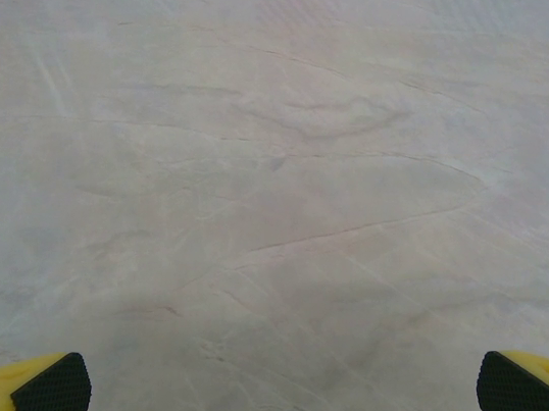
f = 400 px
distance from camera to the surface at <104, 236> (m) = 0.176
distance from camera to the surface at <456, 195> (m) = 0.190
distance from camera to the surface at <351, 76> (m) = 0.249
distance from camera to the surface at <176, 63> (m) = 0.260
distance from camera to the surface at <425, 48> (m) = 0.270
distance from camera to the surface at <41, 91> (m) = 0.242
